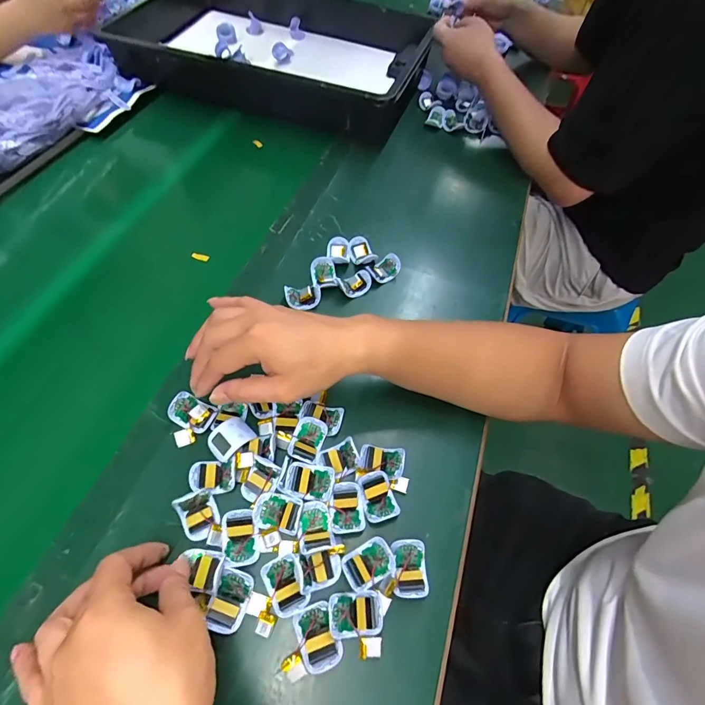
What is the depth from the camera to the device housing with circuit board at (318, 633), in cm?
30.2
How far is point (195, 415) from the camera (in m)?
0.384
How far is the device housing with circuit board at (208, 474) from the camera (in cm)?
36.4
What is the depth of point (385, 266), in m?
0.504
